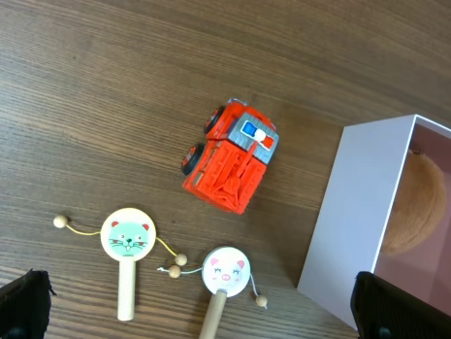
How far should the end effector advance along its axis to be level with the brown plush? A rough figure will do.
180 millimetres
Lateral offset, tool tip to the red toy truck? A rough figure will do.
right: 17 millimetres
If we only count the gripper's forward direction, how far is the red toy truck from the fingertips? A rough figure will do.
157 millimetres
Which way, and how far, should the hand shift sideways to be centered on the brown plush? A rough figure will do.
right: 203 millimetres
